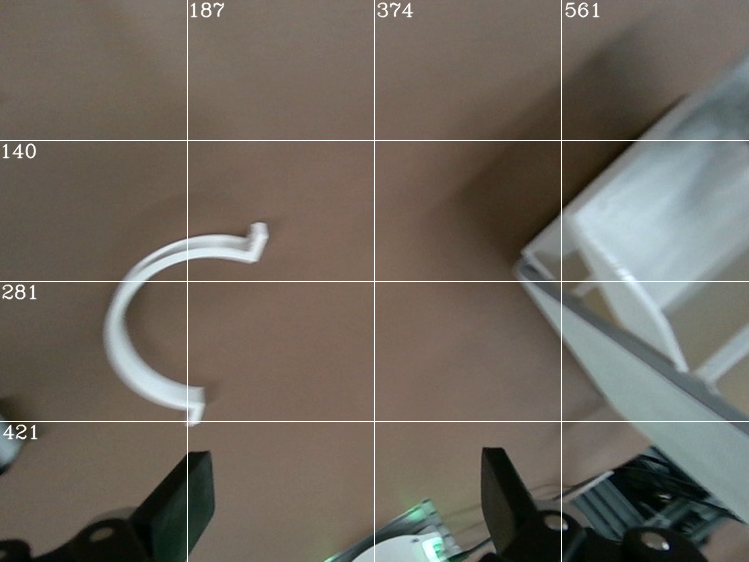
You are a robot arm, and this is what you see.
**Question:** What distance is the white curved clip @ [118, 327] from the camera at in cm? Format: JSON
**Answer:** {"estimate_cm": 36.2}

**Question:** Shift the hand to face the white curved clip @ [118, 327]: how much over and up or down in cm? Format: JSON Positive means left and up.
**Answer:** {"left_cm": 19.9, "up_cm": 1.2}

